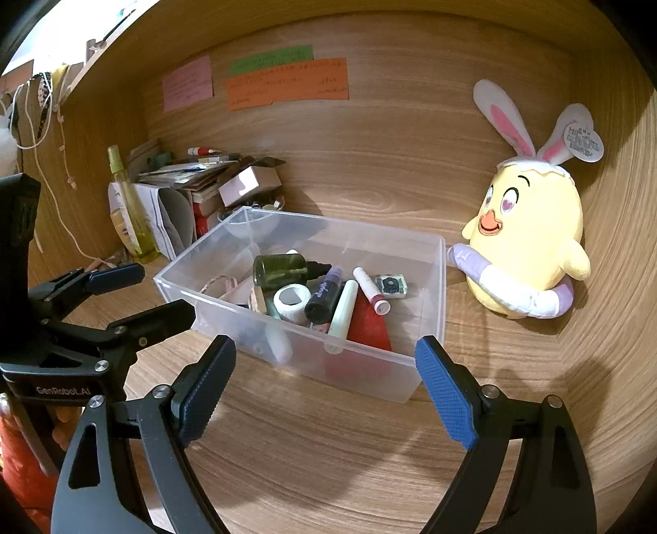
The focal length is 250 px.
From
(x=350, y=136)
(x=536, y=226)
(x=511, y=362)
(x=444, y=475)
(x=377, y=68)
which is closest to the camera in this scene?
(x=444, y=475)

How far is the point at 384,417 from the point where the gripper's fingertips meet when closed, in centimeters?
10.7

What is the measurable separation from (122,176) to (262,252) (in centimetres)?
27.4

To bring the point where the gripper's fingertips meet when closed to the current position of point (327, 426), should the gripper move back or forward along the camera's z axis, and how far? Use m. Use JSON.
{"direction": "forward", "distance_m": 0.046}

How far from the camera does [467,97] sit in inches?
8.93

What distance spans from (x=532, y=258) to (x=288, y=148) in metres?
0.360

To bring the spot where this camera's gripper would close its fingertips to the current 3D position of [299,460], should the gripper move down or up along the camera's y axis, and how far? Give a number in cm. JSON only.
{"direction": "down", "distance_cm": 10.6}

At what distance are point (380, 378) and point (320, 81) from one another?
0.363 meters

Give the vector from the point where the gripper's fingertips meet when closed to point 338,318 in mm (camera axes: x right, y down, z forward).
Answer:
(11, 4, 91)

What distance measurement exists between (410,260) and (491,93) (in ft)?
0.779

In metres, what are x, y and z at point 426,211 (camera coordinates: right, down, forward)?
(0.152, -0.090, 0.346)

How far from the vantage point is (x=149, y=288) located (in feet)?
1.055

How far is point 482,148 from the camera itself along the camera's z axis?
0.259m

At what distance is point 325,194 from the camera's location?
0.389 meters

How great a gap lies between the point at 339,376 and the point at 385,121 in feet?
1.020

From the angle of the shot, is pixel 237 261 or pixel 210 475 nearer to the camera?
pixel 210 475

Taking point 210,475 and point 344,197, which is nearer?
point 210,475

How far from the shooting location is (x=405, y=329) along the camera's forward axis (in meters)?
0.249

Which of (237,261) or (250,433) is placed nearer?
(250,433)

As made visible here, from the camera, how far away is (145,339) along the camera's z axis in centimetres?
10.1

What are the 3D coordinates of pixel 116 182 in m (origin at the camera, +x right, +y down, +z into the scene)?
(-0.332, -0.144, 0.283)

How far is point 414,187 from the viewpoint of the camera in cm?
33.3

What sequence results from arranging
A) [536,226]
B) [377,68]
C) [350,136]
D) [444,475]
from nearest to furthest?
[444,475]
[536,226]
[377,68]
[350,136]

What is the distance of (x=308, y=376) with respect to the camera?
0.701 feet

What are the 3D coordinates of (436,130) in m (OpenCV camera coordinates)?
(0.148, -0.187, 0.272)

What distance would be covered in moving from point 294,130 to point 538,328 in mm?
435

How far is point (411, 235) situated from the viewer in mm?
260
